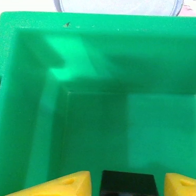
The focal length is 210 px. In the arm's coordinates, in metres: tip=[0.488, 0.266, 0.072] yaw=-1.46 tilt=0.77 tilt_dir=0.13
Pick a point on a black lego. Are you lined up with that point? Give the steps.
Black lego: at (128, 193)
Spot straight below the gripper: (128, 183)
Gap right in the picture ≈ 0.001 m
Gap up in the picture ≈ -0.003 m
Picture right, in the arm's axes = (cos(yaw), sin(yaw)) = (cos(-1.46), sin(-1.46)) = (0.111, -0.994)
Picture up, in the arm's axes = (-sin(yaw), cos(yaw)) = (0.994, 0.111)
Move = gap right × picture right + gap up × picture up = 0.001 × (0.111, -0.994) + (-0.003) × (0.994, 0.111) = (-0.003, -0.001) m
New position = tip + move = (0.488, 0.266) + (-0.003, -0.001) = (0.485, 0.265) m
Length of the move = √((-0.003)² + (-0.001)²) = 0.003 m
Lined up (within 0.02 m)? 0.003 < 0.02, so yes
